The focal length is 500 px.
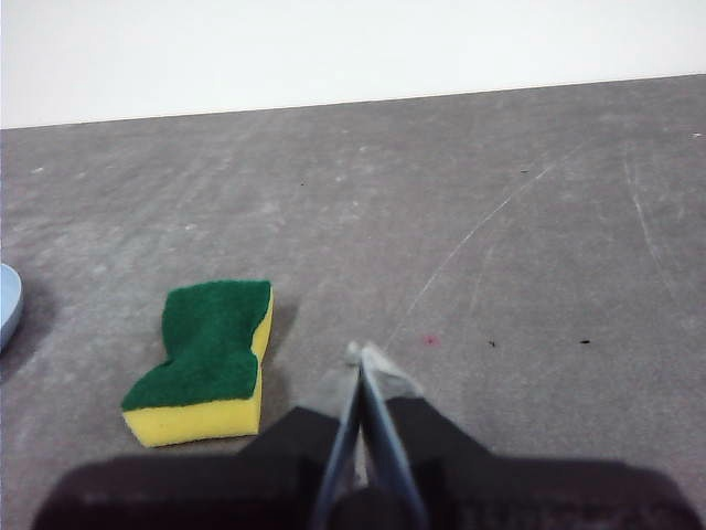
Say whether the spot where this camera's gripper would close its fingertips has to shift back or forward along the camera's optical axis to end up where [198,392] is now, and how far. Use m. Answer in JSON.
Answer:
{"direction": "forward", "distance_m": 0.117}

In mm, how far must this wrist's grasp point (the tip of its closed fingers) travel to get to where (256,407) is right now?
148

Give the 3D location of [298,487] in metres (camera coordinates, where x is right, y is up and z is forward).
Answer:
(-0.007, -0.026, 0.057)

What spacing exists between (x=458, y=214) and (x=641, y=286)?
0.157 meters

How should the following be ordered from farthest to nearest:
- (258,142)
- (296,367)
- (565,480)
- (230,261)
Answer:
(258,142)
(230,261)
(296,367)
(565,480)

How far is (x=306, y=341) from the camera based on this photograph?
1.058ft

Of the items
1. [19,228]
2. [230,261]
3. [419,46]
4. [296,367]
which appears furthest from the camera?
[419,46]

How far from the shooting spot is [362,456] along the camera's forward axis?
0.570ft

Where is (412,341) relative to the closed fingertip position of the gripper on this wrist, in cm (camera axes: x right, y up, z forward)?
(3.2, -2.3, 17.9)

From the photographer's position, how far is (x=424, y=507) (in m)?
0.069

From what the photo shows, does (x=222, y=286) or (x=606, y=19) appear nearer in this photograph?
(x=222, y=286)

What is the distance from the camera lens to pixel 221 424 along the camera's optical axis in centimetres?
25.5

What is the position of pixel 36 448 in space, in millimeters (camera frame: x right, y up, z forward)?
(-177, -101, 272)

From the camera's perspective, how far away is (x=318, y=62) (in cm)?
73.3

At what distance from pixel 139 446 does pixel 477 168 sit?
396 millimetres

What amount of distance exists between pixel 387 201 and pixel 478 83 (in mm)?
360

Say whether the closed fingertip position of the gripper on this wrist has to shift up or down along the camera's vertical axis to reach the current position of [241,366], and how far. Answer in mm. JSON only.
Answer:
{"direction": "down", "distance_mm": 29}

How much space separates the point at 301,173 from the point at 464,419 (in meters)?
0.363

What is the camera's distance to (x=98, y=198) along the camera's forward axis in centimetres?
54.9

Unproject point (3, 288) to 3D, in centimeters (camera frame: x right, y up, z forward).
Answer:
(-27.3, -1.9, 38.0)

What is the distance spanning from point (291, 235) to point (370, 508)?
1.204 ft

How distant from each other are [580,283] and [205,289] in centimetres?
25.1

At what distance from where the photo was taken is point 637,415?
25.1cm

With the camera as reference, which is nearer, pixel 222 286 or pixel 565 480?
pixel 565 480

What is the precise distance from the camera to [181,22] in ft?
2.351

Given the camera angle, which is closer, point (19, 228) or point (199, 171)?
point (19, 228)

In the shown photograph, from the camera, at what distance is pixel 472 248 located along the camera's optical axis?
0.392m
